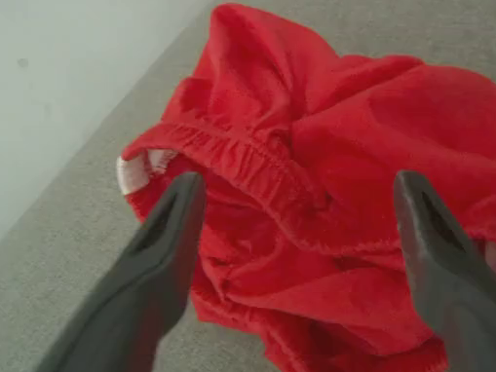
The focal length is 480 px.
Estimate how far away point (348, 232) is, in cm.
16.6
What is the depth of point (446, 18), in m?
0.286
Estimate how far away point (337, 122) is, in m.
0.173
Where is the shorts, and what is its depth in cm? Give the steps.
Position in the image: (338, 197)
Opposite edges: (260, 338), (435, 65)
Apparent span = √((435 - 260)² + (338 - 65)²) = 324 px
Real span ≈ 12.0 cm
Depth = focal length · real span / apparent span = 480 · 12.0 / 324 = 17.8 cm
